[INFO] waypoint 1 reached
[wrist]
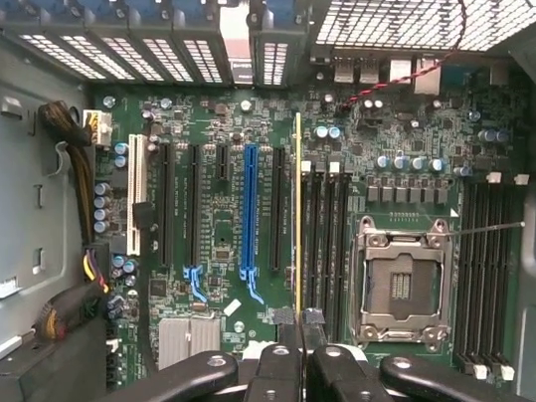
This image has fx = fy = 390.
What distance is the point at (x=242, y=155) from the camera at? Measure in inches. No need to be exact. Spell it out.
eleven inches

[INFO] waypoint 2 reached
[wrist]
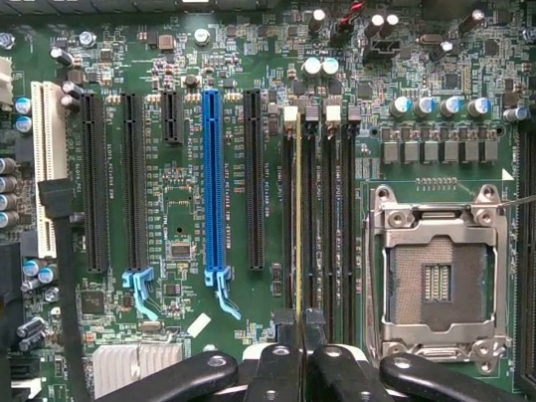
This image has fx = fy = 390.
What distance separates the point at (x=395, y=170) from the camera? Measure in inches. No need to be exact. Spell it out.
eight inches

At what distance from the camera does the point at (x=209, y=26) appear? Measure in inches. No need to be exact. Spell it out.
eight inches

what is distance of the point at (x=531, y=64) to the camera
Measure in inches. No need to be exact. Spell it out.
eight inches

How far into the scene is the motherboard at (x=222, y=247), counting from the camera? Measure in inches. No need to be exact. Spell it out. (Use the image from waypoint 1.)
twelve inches

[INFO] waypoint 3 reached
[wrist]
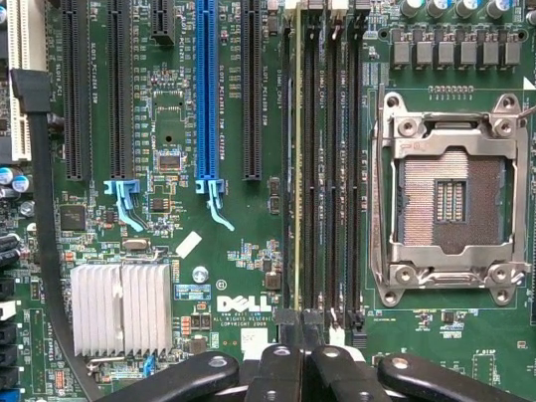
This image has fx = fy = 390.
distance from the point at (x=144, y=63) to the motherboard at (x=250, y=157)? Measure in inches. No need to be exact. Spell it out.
three inches

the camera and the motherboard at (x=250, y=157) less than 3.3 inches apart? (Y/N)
N

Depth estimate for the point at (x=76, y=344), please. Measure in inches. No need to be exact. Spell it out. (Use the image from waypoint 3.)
seven inches

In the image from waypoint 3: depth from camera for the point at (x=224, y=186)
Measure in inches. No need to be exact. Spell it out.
seven inches

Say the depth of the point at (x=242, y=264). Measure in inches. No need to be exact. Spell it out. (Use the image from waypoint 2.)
eight inches

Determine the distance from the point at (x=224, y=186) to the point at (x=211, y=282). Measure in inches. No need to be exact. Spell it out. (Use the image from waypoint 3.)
two inches

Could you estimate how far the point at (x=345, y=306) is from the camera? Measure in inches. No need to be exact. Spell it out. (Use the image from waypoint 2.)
eight inches

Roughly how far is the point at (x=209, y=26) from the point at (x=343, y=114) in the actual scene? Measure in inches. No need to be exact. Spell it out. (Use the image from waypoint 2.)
three inches

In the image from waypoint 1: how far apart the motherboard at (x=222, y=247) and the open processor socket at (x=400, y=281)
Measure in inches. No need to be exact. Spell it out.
five inches

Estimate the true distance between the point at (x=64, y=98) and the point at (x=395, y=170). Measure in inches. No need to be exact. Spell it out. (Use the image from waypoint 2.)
seven inches

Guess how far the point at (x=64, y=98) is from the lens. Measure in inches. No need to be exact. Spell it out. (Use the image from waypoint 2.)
eight inches

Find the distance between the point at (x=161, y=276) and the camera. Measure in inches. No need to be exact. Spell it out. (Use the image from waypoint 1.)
twelve inches

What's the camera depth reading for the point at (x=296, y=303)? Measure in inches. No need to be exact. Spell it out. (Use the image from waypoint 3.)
seven inches

